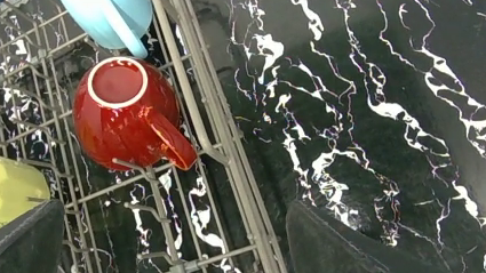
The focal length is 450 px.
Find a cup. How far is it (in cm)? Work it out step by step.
Pixel: (125, 101)
Opposite edges: (73, 113), (178, 113)
Span in the image = 178 − 73 = 105 px
Physical span ≈ 10.3 cm
Depth = focal length × physical span / span in the image = 450 × 10.3 / 105 = 44.1 cm
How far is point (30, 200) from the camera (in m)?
0.490
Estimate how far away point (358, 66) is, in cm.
45.3
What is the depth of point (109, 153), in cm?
43.9
